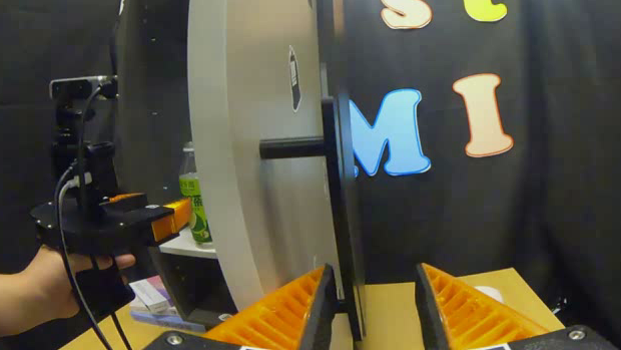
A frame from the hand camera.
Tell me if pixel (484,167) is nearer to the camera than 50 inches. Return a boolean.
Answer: True
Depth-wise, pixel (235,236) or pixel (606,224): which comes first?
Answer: Pixel (235,236).
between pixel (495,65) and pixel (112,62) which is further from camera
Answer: Pixel (112,62).
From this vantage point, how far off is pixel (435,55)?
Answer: 35.2 inches.
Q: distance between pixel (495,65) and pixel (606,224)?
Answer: 27.0 inches.
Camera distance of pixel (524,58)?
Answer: 32.2 inches.
